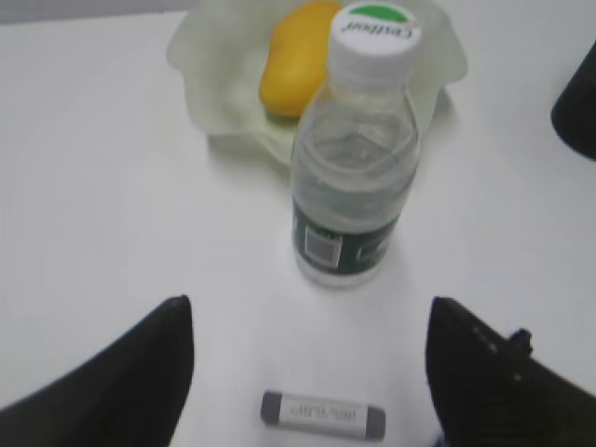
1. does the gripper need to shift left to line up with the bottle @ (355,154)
No
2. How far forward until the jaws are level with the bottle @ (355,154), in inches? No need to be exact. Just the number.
3
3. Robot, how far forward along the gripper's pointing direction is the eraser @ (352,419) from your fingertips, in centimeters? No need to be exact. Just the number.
8
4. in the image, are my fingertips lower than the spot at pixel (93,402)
No
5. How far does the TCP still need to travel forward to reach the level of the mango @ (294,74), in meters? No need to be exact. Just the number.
0.23
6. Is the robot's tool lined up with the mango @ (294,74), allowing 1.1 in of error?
No
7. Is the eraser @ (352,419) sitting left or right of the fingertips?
right
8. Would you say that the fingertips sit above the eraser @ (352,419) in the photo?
Yes
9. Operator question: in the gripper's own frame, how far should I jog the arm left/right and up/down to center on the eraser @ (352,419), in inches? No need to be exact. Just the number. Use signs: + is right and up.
1, -4
